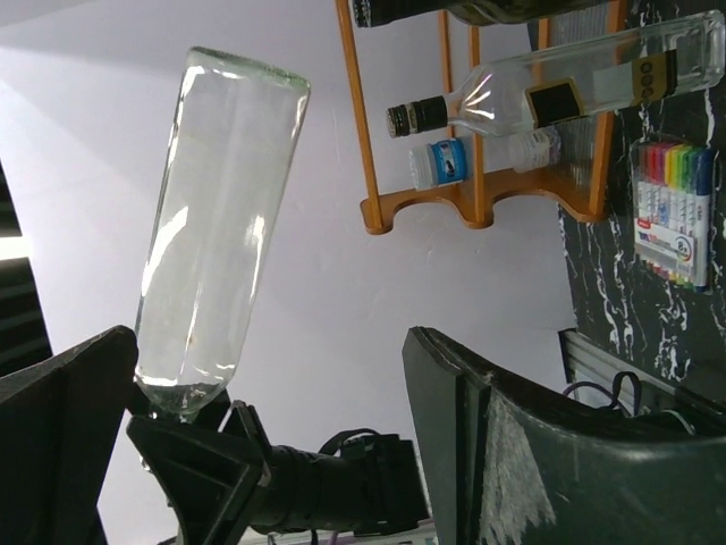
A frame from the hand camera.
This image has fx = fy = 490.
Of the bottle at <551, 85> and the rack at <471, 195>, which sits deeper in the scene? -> The rack.
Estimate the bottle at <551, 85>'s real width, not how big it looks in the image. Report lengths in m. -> 0.062 m.
